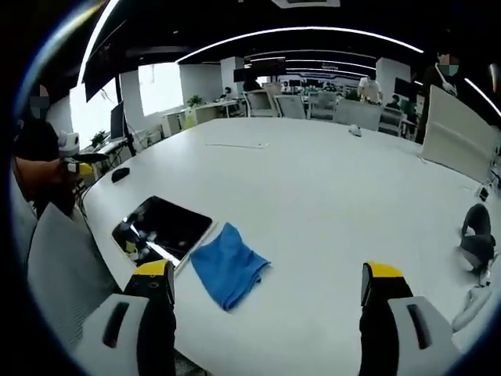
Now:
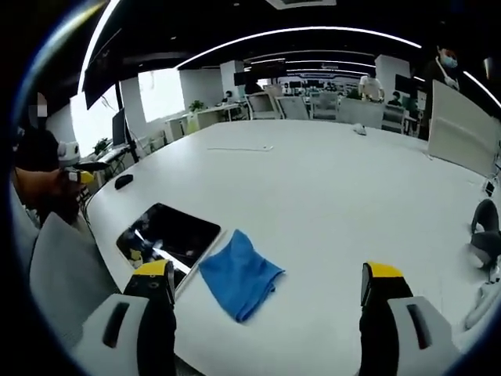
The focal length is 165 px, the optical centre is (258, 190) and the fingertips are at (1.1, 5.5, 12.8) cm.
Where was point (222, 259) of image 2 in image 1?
[212, 250]
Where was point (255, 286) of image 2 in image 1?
[242, 276]
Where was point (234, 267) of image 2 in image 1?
[223, 257]
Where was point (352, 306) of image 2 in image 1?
[347, 305]
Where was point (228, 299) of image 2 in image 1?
[216, 288]
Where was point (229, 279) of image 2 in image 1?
[218, 269]
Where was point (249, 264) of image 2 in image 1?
[238, 255]
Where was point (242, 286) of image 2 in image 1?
[230, 276]
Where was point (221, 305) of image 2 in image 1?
[210, 293]
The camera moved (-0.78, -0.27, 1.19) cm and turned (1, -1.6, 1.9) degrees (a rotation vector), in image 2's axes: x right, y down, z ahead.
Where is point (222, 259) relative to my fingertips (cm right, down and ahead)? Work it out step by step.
Same point in image 1: (212, 250)
Lens distortion: small
Without the rotation = (212, 250) rotated by (-1, 1.6, -1.9) degrees = (219, 254)
Shift in y = 254 − 259 = -5 px, too small to triangulate
Depth by eye ≈ 21.1 cm
Right of the camera ≈ -5.0 cm
Down from the camera ≈ 9.6 cm
Offset = (right, down, depth) − fingertips = (-5.0, 9.6, 21.1) − (1.1, 5.5, 12.8) = (-6.1, 4.1, 8.3) cm
Between the fingers? no
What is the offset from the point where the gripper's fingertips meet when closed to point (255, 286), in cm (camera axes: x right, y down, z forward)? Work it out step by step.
Same point in image 1: (242, 276)
Lens distortion: too large to triangulate
Depth by eye ≈ 17.6 cm
Right of the camera ≈ -0.4 cm
Down from the camera ≈ 11.6 cm
Offset = (right, down, depth) − fingertips = (-0.4, 11.6, 17.6) − (1.1, 5.5, 12.8) = (-1.5, 6.1, 4.8) cm
Between the fingers? no
